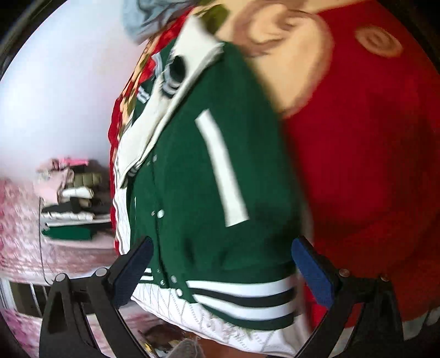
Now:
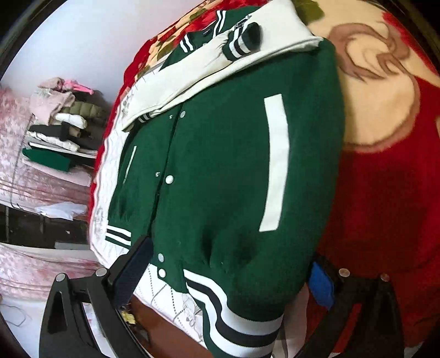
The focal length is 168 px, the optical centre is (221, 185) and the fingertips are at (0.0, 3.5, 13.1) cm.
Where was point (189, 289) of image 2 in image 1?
[196, 296]
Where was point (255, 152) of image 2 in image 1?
[206, 166]
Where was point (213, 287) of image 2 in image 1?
[211, 287]
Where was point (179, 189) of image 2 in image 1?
[168, 219]
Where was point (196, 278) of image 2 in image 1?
[197, 285]
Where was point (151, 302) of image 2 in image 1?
[181, 322]
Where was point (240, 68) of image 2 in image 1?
[178, 103]
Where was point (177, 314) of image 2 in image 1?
[200, 324]
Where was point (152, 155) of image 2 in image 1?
[146, 199]
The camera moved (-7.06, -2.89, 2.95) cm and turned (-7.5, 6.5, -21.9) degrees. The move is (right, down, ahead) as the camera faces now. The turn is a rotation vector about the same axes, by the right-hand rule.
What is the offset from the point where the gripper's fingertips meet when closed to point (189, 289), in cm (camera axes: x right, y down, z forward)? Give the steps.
Same point in image 1: (196, 296)
Lens distortion: too large to triangulate
Depth by eye ≈ 18.2 cm
Right of the camera ≈ -4.2 cm
Down from the camera ≈ 13.1 cm
Offset = (right, down, depth) - fingertips = (-4.2, 13.1, 18.2) - (0.0, 3.5, 13.1) = (-4.2, 9.6, 5.1) cm
Is that point where the fingertips would close? no
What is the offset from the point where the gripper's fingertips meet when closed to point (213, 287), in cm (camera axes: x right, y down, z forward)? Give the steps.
Same point in image 1: (211, 287)
Lens distortion: too large to triangulate
Depth by eye ≈ 16.0 cm
Right of the camera ≈ -0.9 cm
Down from the camera ≈ 11.1 cm
Offset = (right, down, depth) - fingertips = (-0.9, 11.1, 16.0) - (0.0, 3.5, 13.1) = (-0.9, 7.6, 2.9) cm
Is that point where the fingertips would close? no
